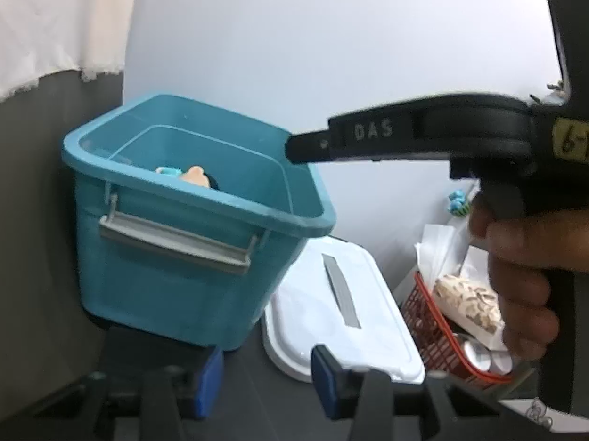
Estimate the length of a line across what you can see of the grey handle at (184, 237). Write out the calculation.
Actual size ≈ 9.6 cm
Opposite edges: (106, 214), (251, 258)
Apparent size = √((251 − 106)² + (258 − 214)²) = 152 px
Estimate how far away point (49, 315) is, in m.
0.22
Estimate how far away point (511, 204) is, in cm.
10.7
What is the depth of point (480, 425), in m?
0.06
